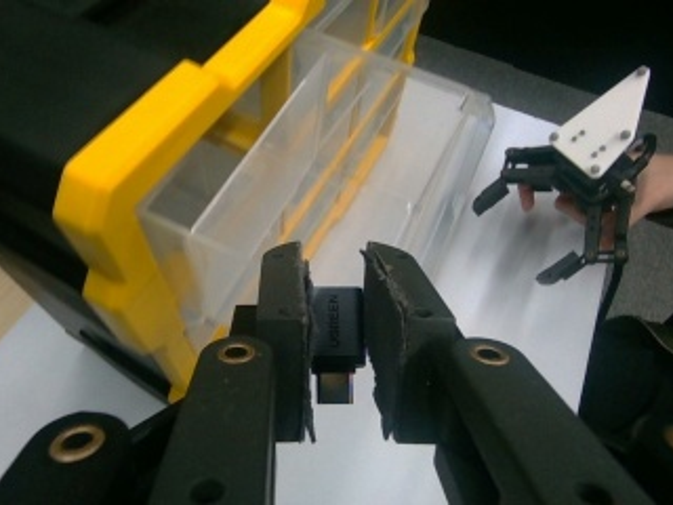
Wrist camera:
What is the true 3D distance from the small black USB adapter located at (x=337, y=341) to the point at (x=409, y=396)? (in inches) Format: JSON
=> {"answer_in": 1.0}
the depth at the small black USB adapter located at (x=337, y=341)? (in inches) Format: JSON
=> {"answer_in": 4.0}
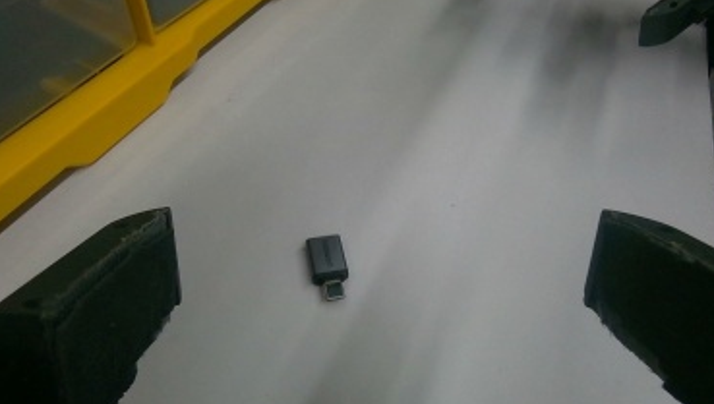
What is the true 3D distance from the small dark adapter located at (x=327, y=263) to the point at (x=339, y=78)? (in inches) Format: JSON
=> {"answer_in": 4.9}
the depth at the point at (x=415, y=41)? (in inches) Format: JSON
=> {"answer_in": 11.0}
